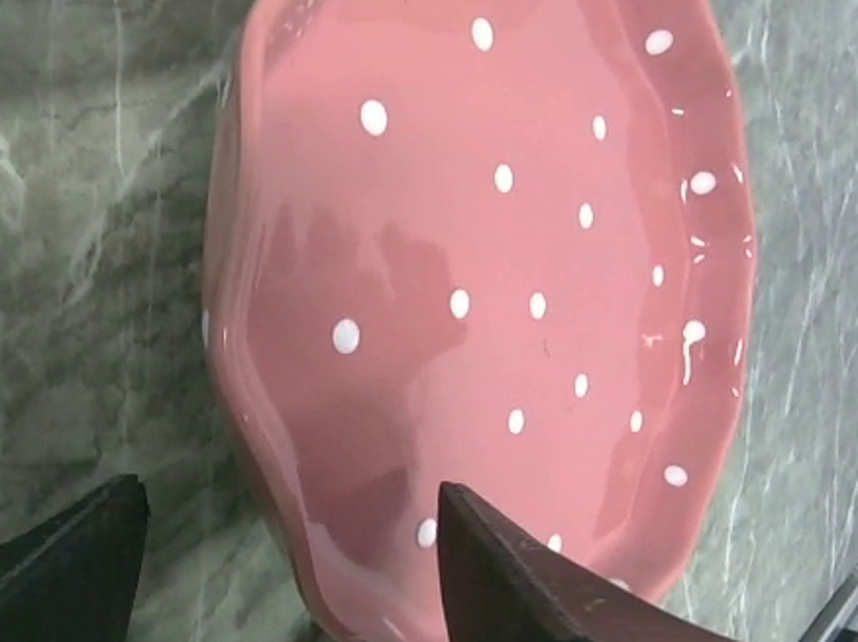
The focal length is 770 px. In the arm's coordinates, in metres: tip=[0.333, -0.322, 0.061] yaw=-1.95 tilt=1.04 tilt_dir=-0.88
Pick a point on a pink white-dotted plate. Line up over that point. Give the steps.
Pink white-dotted plate: at (482, 242)
Going straight down, the gripper lands at: (288, 496)
Offset right in the picture ≈ 0.049 m
Offset up in the picture ≈ 0.054 m
Picture right, in the arm's axes = (cos(yaw), sin(yaw)) = (cos(-1.95), sin(-1.95)) = (-0.370, -0.929)
Picture up, in the arm's axes = (-sin(yaw), cos(yaw)) = (0.929, -0.370)
Move = offset right · picture right + offset up · picture up = 0.049 · (-0.370, -0.929) + 0.054 · (0.929, -0.370) = (0.032, -0.066) m
New position = tip + move = (0.333, -0.322) + (0.032, -0.066) = (0.365, -0.388) m
Distance to move = √(0.032² + (-0.066)²) = 0.073 m
Lined up already (within 0.02 m)? 0.073 ≥ 0.02, so no
